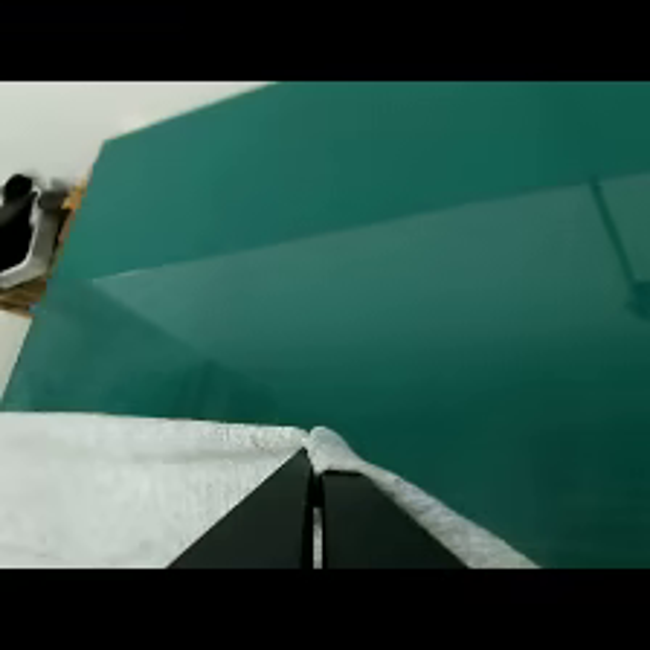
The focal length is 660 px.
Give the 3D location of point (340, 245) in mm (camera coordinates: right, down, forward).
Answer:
(62, -122, 698)

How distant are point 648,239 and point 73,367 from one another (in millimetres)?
672

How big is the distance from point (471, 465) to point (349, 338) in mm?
178

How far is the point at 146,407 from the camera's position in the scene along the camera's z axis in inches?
29.73

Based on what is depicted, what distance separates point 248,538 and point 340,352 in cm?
52.1

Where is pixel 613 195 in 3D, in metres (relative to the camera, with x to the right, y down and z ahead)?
(0.271, -0.135, 0.546)

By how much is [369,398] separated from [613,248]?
0.230m

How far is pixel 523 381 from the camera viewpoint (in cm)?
52.3

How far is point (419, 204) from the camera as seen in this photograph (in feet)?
2.163

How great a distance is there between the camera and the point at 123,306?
87.6 centimetres

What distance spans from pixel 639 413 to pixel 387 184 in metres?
0.350

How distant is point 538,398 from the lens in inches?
20.09

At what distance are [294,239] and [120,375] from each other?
0.886ft

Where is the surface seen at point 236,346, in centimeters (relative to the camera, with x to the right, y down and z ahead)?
(-4.9, -1.6, 71.7)

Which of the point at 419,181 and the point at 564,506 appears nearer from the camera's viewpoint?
the point at 564,506

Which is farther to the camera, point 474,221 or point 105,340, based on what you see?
point 105,340

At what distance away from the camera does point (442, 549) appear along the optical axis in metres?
0.113

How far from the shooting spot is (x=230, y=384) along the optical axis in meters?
0.694

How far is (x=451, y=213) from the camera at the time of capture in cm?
63.2

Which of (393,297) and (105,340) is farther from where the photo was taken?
(105,340)

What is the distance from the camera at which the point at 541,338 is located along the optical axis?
1.735 ft
